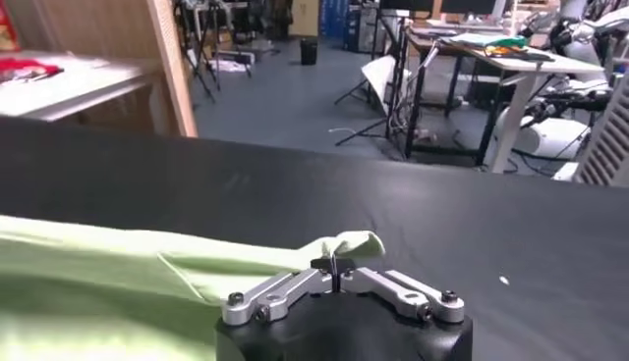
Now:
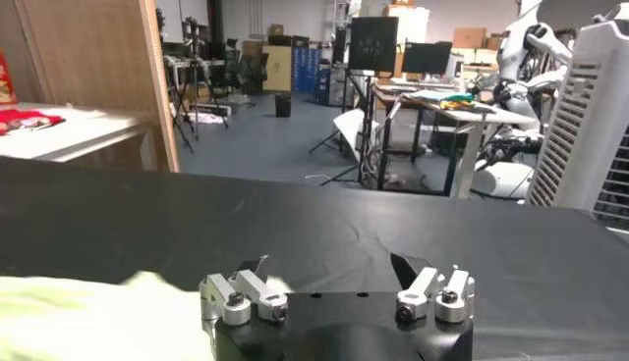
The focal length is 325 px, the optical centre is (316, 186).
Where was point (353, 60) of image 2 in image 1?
[385, 0]
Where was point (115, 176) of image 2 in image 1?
[101, 138]
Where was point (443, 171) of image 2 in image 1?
[481, 126]
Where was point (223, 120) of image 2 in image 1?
[246, 68]
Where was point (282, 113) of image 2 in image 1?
[307, 60]
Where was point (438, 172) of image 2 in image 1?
[475, 127]
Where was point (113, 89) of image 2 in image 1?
[120, 35]
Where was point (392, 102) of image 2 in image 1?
[428, 48]
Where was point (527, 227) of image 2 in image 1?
[603, 218]
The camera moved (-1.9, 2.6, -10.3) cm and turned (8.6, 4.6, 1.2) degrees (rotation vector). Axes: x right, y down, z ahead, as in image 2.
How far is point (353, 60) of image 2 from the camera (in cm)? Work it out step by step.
In image 1: (385, 0)
Lens distortion: small
With the camera's turn undone = (385, 0) rotated by (-8.6, -4.6, -1.2) degrees = (351, 61)
Parallax in x = 351 - 353 = -2 px, too small to triangulate
Estimated depth ~ 214.1 cm
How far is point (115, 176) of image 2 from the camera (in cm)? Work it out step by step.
In image 1: (101, 138)
Lens distortion: small
With the camera's turn undone = (101, 138) rotated by (-8.6, -4.6, -1.2) degrees = (63, 191)
Parallax in x = 63 - 115 = -52 px
Pixels from centre = 63 - 316 = -253 px
Depth = (focal length * move right - pixels from centre * move ahead) / parallax = (325 * (-1.9) - (-253) * (-10.3)) / (-52) = (-617.5 - 2605.9) / (-52) = -3223.4 / (-52) = 62.0 cm
